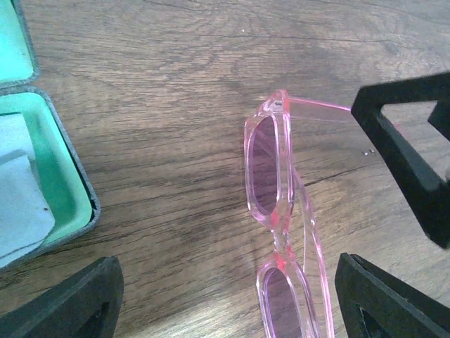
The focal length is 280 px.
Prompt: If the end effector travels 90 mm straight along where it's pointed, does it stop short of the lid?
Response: No

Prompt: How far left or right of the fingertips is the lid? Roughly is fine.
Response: The lateral move that lines the hand up with the lid is 84 mm left.

